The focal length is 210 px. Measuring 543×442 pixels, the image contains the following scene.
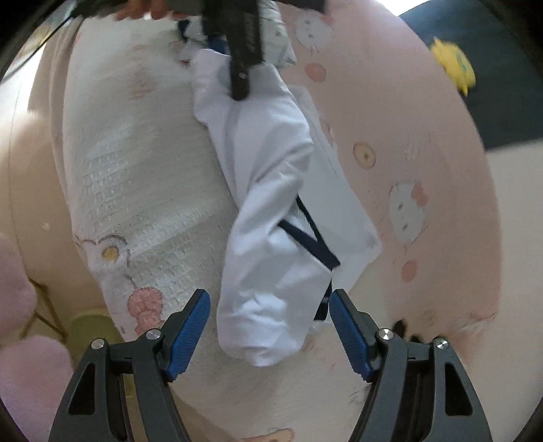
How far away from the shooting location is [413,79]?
346 mm

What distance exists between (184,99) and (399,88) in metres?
0.523

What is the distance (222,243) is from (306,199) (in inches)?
5.59

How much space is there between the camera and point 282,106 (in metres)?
0.150

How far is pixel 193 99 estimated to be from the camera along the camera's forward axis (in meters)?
0.186

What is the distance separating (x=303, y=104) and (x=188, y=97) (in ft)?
0.754

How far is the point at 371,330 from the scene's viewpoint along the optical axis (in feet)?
0.238

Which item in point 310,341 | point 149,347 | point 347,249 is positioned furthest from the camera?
point 347,249

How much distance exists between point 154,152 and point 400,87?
57.8cm

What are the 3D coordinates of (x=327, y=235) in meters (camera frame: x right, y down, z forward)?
(0.079, 0.006, 0.285)

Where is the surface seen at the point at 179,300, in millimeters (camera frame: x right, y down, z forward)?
(-68, 52, 141)

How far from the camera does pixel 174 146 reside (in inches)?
6.53

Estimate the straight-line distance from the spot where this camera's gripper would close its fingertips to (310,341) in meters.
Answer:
0.138

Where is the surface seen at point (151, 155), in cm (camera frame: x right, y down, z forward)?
(-10.2, -6.4, 15.0)

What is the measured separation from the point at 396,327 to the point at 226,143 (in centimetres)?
51.8

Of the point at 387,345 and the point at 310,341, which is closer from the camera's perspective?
the point at 387,345

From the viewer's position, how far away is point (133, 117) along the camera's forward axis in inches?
5.53

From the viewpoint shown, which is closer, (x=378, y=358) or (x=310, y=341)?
(x=378, y=358)

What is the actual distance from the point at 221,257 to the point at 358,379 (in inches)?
12.65

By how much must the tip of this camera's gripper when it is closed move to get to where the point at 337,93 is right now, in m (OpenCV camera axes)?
(0.155, -0.355, 0.262)

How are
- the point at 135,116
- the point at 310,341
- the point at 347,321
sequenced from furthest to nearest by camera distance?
1. the point at 310,341
2. the point at 135,116
3. the point at 347,321

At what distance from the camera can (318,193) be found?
0.966 ft

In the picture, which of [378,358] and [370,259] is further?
[370,259]

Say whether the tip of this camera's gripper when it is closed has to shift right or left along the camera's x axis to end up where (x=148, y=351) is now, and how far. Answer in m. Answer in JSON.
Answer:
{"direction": "left", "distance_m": 0.046}

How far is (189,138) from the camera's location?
0.177 metres

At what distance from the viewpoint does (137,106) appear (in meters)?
0.144

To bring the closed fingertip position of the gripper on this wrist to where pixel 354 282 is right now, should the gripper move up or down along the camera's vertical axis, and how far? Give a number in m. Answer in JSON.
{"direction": "down", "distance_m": 0.047}
